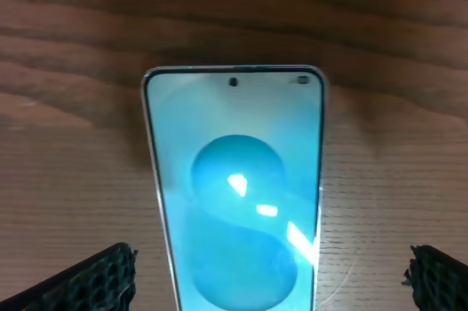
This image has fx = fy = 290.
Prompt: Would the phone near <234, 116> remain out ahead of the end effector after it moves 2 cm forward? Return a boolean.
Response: True

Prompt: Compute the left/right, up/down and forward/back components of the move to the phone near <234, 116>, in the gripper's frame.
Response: 0.013 m to the left; 0.038 m up; 0.037 m forward.

